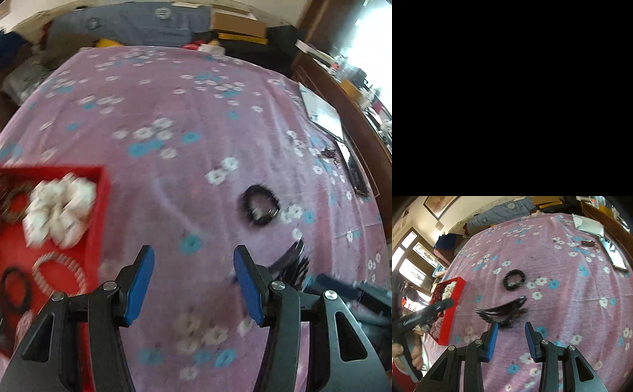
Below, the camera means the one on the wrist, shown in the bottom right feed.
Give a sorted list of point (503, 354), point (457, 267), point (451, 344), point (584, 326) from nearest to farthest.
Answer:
point (584, 326) → point (503, 354) → point (451, 344) → point (457, 267)

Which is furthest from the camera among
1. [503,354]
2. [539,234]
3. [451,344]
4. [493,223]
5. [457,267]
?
[493,223]

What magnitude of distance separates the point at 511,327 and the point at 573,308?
12.2 centimetres

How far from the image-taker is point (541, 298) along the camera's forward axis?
0.175 m

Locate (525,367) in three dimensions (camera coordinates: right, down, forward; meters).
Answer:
(0.025, 0.119, 0.131)

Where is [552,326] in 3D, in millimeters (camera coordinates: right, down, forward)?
(72, 46, 145)

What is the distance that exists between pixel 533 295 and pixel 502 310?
0.228 ft

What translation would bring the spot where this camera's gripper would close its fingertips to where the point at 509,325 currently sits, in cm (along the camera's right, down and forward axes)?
(-0.4, 1.4, 4.7)

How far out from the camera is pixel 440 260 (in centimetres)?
137.8

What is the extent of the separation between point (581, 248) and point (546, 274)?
158 mm

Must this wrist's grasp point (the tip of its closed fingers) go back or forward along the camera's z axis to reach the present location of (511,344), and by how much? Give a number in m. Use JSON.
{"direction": "forward", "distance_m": 0.031}

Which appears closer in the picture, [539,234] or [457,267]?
[539,234]

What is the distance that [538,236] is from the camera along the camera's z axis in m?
0.262

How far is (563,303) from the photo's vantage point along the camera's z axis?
0.498ft

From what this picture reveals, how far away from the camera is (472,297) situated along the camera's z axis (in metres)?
0.251

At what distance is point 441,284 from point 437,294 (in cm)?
6.0

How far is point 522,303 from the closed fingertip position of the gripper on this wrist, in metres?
0.057

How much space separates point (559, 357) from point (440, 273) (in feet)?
9.152

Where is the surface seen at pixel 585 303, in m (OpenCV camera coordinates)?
(0.141, 0.006, 0.134)

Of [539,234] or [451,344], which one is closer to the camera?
[451,344]

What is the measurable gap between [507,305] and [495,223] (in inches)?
65.61

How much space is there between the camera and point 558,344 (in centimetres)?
12.8

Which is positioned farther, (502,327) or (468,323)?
(468,323)

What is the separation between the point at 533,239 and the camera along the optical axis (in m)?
0.264

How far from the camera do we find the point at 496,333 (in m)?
0.099

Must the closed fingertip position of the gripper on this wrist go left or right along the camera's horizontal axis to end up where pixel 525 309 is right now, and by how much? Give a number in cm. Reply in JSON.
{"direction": "right", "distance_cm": 2.7}

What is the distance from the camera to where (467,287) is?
0.284 metres
